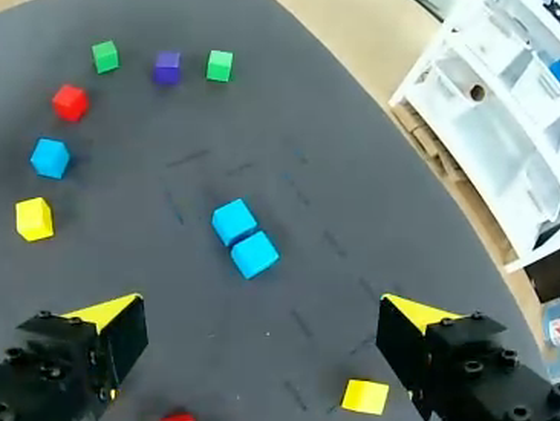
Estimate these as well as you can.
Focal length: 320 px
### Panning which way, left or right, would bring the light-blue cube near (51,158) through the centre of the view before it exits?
left

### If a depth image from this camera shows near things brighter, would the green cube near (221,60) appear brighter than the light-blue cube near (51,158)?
no

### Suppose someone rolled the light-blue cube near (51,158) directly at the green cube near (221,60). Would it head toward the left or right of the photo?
right

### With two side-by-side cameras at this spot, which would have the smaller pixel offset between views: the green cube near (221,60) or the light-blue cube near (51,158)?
the green cube

